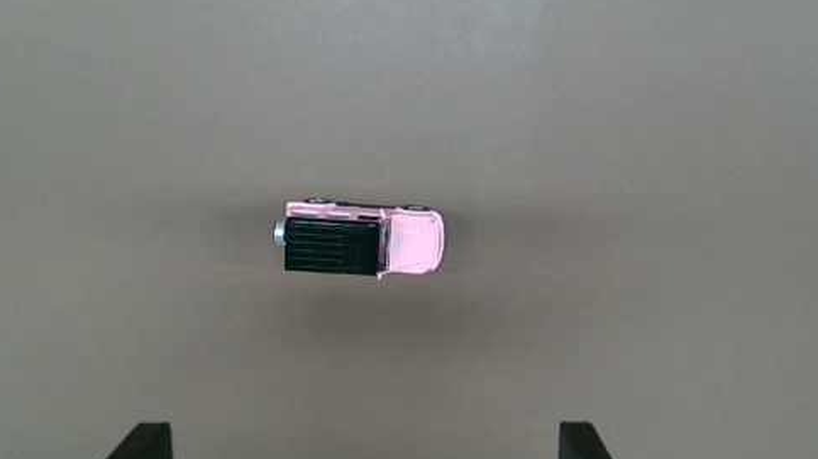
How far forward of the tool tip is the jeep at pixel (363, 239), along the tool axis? That'd be 32.6 cm.
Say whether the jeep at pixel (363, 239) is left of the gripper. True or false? True
